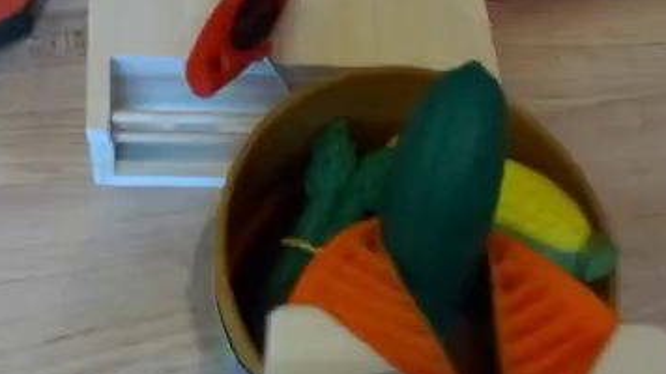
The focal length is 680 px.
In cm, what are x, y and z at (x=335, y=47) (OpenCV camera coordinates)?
(0.1, -6.6, 33.4)

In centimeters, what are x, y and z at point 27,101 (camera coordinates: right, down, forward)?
(-15.6, -4.4, 33.9)

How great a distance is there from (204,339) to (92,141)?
102 millimetres

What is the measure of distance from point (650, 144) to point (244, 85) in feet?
0.867

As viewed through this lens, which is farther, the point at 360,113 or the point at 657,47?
the point at 657,47

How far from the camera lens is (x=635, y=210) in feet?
1.350

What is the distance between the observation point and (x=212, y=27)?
30.0 cm

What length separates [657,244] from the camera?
1.322 feet

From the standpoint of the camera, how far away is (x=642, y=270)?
39.0 centimetres

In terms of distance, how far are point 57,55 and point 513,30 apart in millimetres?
282

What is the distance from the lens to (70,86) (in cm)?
35.1

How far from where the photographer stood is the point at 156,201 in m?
0.330

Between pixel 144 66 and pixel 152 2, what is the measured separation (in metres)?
0.040

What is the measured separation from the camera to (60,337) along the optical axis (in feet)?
0.936

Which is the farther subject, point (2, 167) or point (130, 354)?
point (2, 167)

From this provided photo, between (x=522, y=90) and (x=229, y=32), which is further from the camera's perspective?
(x=522, y=90)

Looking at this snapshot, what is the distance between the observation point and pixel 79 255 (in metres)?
0.307
